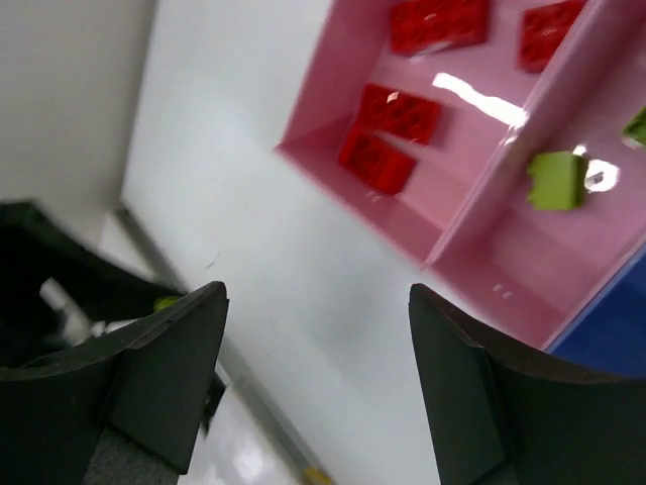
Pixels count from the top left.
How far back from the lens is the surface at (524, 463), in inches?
2.6 in
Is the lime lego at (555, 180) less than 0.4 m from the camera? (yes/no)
yes
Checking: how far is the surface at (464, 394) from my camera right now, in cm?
8.7 cm
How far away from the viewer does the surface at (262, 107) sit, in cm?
41.4 cm
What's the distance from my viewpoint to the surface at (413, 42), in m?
0.273 m
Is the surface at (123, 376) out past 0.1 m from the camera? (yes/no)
no
